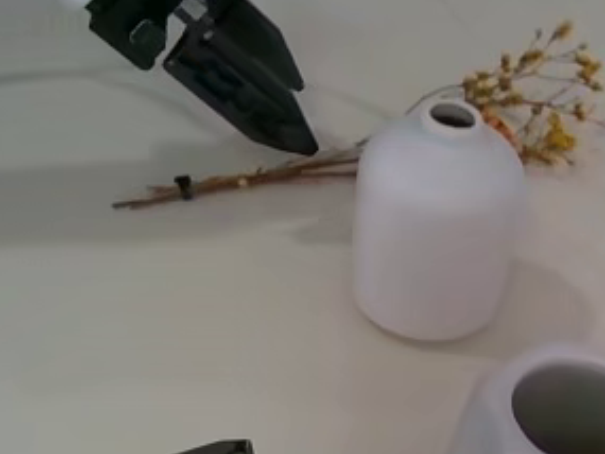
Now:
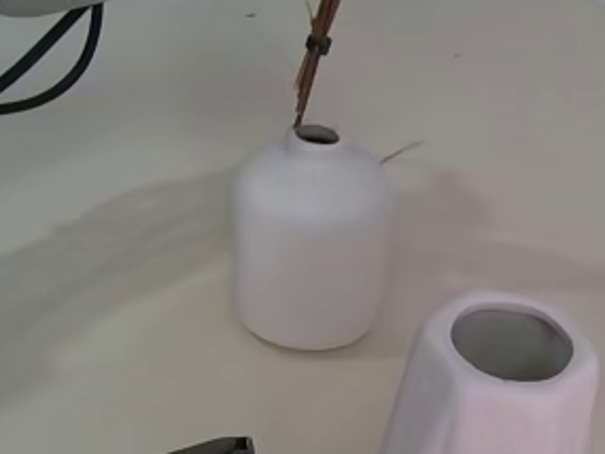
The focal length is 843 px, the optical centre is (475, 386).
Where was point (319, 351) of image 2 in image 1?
[428, 342]
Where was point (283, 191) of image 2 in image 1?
[408, 176]
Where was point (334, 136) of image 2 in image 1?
[470, 119]
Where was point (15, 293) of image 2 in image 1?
[146, 242]
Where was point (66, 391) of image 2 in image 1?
[172, 349]
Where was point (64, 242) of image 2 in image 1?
[202, 195]
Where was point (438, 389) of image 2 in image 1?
out of view
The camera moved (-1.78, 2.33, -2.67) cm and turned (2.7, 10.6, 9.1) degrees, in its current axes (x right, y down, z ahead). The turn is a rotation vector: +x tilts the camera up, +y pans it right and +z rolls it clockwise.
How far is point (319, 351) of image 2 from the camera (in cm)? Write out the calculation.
Same point in image 1: (428, 342)
Lens distortion: small
Corrected for the turn = (428, 342) rotated by (-2.7, -10.6, -9.1) degrees = (265, 402)
Disparity in x = 265 - 319 = -54 px
Pixels from centre = 265 - 475 = -210 px
Depth = (focal length × move right - pixels from centre × move ahead) / disparity = (843 × (-1.78) - (-210) × (-2.67)) / (-54) = (-1500.54 - 560.7) / (-54) = -2061.24 / (-54) = 38.2 cm
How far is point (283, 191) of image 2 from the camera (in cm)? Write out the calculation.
Same point in image 1: (408, 176)
Lens distortion: small
Corrected for the turn = (408, 176) rotated by (-2.7, -10.6, -9.1) degrees = (218, 237)
Disparity in x = 218 - 283 = -65 px
Pixels from centre = 218 - 475 = -257 px
Depth = (focal length × move right - pixels from centre × move ahead) / disparity = (843 × (-1.78) - (-257) × (-2.67)) / (-65) = (-1500.54 - 686.19) / (-65) = -2186.73 / (-65) = 33.6 cm
